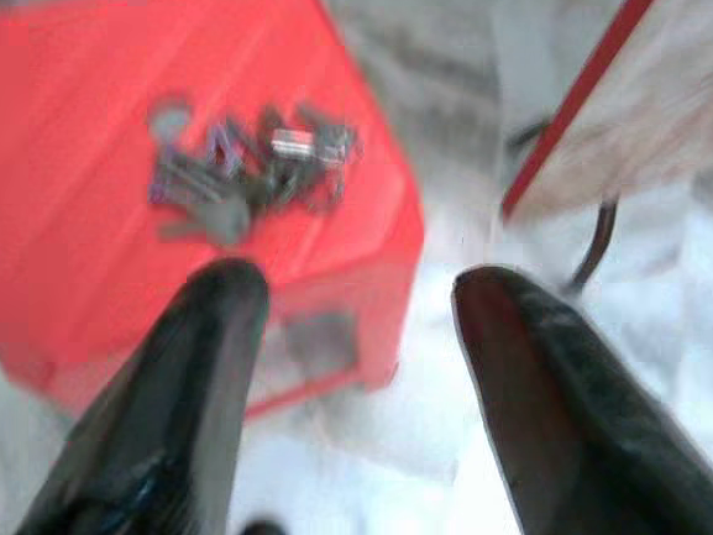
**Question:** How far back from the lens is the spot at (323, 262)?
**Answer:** 29.1 centimeters

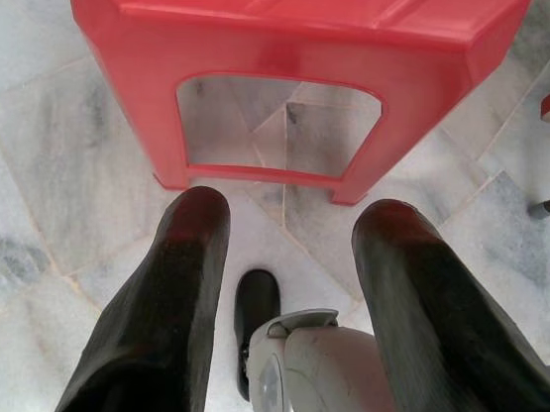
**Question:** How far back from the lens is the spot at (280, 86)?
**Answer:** 67.6 centimeters

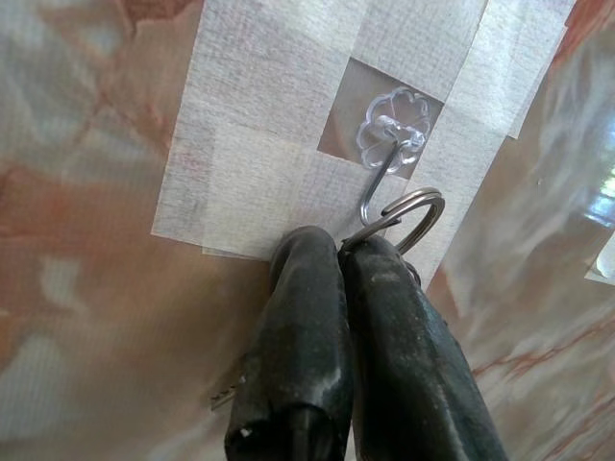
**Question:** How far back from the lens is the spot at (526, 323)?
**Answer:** 20.6 centimeters

